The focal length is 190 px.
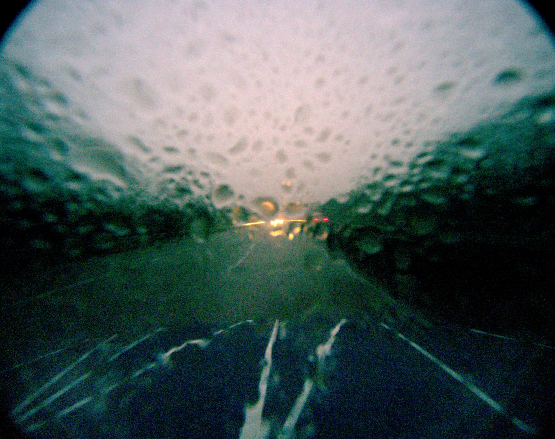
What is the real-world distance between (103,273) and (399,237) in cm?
1075

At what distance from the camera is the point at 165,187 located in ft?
170

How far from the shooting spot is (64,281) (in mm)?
6050

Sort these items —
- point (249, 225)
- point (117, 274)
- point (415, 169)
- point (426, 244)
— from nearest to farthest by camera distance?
point (426, 244)
point (117, 274)
point (415, 169)
point (249, 225)

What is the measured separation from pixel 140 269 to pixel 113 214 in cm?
3788

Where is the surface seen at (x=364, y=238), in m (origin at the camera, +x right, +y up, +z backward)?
(3.79, -0.74, -8.55)

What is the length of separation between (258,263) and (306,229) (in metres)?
17.6

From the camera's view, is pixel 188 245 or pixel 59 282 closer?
pixel 59 282

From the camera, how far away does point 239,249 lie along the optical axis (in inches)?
445

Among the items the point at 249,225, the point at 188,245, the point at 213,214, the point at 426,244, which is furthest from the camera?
the point at 213,214

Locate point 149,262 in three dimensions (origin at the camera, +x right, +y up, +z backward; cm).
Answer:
(-554, -174, -836)

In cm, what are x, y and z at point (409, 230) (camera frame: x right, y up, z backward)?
(393, -26, -587)

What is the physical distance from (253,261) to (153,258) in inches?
216

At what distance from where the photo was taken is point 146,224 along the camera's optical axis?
4159cm

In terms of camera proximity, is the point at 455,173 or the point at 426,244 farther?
the point at 455,173

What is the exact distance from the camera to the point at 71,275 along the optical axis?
6.68m

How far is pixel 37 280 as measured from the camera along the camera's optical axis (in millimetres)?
6222

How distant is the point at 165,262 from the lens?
841 centimetres

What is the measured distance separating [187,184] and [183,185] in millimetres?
2340

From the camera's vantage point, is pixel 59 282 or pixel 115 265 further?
pixel 115 265

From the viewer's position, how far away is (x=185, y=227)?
28628mm

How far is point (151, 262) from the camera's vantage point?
8.49 meters

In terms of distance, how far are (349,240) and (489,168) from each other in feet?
139
